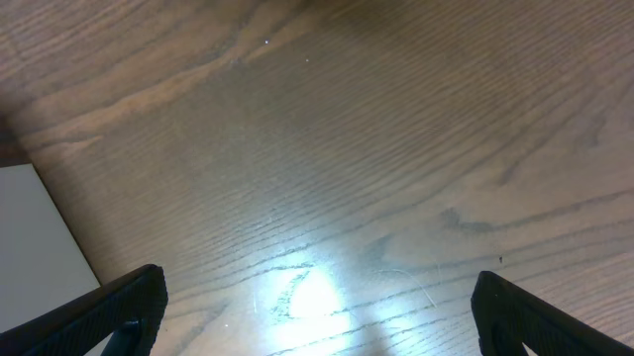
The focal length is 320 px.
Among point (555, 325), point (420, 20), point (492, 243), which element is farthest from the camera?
point (492, 243)

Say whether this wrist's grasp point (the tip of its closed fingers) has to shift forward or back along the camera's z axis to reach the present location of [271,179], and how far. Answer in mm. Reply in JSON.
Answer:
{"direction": "forward", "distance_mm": 178}

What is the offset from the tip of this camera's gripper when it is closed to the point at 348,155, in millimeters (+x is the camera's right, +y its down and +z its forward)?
(28, -52, 172)

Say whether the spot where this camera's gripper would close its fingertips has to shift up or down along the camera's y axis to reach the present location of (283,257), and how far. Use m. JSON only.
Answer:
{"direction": "down", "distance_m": 0.037}

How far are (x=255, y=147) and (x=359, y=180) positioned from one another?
0.09 meters

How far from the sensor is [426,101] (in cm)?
25.7

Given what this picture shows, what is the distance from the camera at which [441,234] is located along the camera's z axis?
0.898ft

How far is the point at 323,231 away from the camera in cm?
27.8

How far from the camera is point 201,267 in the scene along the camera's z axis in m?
0.29

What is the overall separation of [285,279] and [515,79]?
0.25 m

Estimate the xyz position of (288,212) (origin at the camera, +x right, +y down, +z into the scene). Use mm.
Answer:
(-22, 31, 277)

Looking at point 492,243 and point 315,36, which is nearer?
point 315,36

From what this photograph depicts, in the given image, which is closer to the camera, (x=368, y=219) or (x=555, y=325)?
(x=555, y=325)

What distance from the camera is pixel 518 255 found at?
27.3 cm

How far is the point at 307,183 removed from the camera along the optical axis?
0.27 meters

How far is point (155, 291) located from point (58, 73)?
27.1 cm

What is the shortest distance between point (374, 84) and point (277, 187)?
0.380 feet

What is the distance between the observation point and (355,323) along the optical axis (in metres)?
0.29

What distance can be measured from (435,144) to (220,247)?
204 millimetres

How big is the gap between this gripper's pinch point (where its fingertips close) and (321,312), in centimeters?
21.5

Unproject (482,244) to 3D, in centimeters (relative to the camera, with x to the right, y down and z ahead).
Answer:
(14.4, 5.8, 27.3)

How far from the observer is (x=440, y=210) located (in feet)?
0.89

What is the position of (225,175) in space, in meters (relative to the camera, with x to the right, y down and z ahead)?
(-0.076, -0.001, 0.274)

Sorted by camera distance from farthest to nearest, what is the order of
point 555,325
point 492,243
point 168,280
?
1. point 168,280
2. point 492,243
3. point 555,325

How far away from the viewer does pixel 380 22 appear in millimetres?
248

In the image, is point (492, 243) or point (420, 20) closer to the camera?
point (420, 20)

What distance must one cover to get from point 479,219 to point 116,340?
0.880ft
